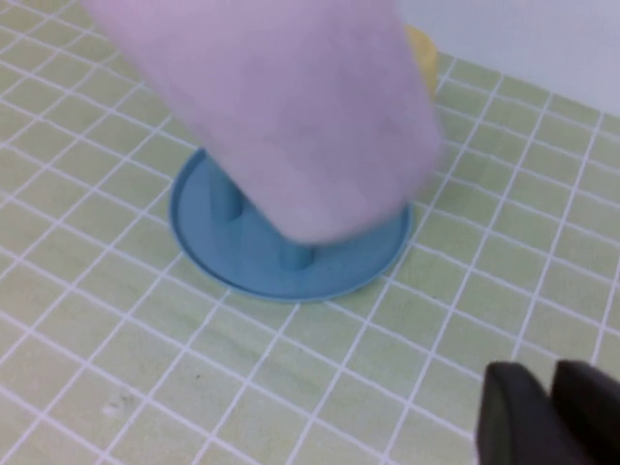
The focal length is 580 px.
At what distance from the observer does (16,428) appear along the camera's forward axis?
1.238 ft

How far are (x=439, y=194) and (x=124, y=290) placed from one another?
10.86 inches

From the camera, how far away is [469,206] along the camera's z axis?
1.669 feet

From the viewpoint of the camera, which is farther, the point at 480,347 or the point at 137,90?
the point at 137,90

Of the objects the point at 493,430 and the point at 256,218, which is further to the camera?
the point at 256,218

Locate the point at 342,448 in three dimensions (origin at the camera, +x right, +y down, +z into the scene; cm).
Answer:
(2.5, 13.4, 37.9)

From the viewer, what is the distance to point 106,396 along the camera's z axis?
1.287 ft

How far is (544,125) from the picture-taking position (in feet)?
1.874

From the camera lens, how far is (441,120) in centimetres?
57.0

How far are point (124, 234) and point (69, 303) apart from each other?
70mm

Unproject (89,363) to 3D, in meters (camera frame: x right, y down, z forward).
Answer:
(-0.147, 0.085, 0.406)

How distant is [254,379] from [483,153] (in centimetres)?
30.4

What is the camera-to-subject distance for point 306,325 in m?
0.431

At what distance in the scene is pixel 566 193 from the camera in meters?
0.523

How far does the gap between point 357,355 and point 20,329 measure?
0.240 m

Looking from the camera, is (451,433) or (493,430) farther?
(451,433)

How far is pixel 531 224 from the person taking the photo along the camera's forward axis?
19.73 inches
